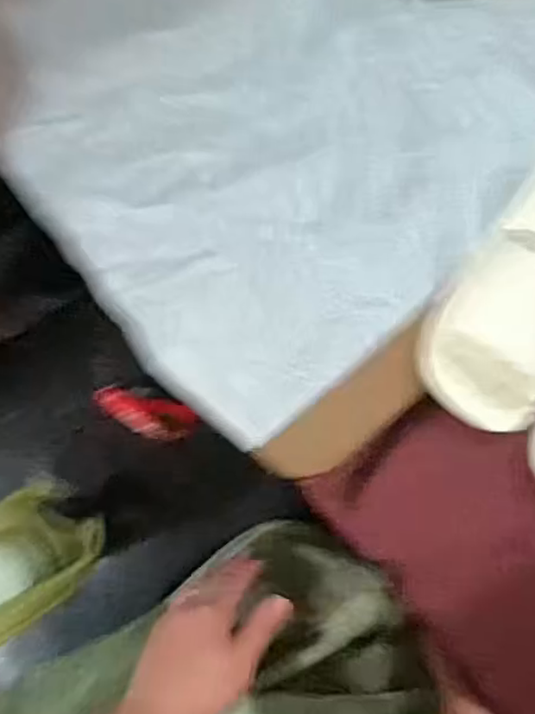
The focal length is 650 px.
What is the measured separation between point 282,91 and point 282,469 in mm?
308

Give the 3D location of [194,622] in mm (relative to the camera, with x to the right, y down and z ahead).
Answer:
(-52, 191, 470)

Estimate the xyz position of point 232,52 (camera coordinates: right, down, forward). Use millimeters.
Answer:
(-28, -253, 541)

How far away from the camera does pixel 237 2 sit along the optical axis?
0.544 meters

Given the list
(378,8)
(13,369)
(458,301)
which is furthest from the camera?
(13,369)

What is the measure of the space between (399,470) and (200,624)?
18.4 centimetres

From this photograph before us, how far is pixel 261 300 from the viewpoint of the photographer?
509 mm

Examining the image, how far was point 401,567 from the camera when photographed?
492 mm

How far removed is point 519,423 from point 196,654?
289mm

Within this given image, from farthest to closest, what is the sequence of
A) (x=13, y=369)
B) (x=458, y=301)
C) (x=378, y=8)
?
(x=13, y=369) > (x=378, y=8) > (x=458, y=301)

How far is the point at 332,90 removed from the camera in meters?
0.535

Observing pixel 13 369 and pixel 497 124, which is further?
pixel 13 369

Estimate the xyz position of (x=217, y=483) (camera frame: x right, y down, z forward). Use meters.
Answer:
(-0.055, 0.142, 0.729)

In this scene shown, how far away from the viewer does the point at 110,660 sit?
55.1 cm

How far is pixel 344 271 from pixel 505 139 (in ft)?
0.564

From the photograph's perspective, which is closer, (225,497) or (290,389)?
(290,389)

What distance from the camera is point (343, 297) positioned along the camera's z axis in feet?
1.673

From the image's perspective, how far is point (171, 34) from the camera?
0.539 metres

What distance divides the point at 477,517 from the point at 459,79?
0.358 meters

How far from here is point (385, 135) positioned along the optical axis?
0.529 m

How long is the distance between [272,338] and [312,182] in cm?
13.2

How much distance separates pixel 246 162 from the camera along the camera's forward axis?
52.4 cm
